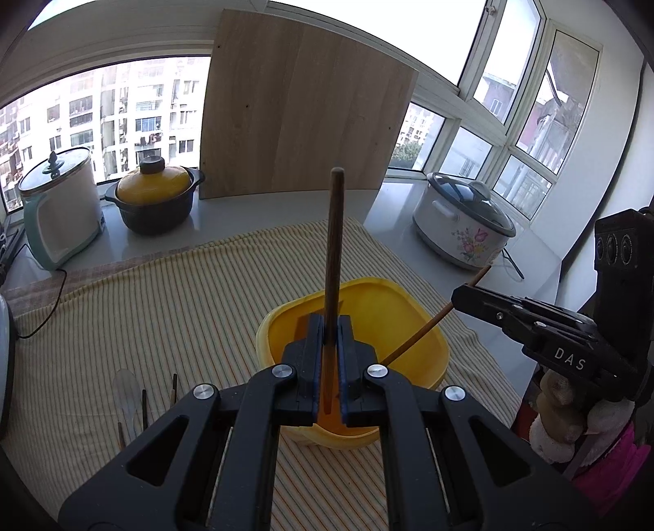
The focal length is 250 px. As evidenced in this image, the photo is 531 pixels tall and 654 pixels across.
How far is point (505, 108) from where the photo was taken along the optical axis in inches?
41.43

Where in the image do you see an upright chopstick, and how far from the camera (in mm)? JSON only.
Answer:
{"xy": [334, 245], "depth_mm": 99}

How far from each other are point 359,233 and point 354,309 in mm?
307

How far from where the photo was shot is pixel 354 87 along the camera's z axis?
505 millimetres

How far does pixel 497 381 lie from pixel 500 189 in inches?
63.69

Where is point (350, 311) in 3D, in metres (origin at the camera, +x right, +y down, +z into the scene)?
(0.023, 0.053, 0.247)

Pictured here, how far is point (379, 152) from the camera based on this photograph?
69.0 cm

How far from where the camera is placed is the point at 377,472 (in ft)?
0.661

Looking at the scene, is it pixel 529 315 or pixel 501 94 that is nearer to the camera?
pixel 529 315

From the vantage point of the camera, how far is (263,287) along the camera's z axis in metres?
0.364

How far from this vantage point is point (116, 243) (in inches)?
13.00

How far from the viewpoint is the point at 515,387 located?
32.8cm

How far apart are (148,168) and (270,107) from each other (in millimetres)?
272

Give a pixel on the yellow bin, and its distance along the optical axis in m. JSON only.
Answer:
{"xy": [421, 315], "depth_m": 0.213}

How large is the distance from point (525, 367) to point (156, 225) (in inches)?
30.30

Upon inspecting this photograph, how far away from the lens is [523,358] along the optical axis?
1.278ft

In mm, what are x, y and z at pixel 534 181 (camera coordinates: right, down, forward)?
(1380, -508, 1196)

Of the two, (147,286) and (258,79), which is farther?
(258,79)

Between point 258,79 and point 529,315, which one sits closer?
point 529,315
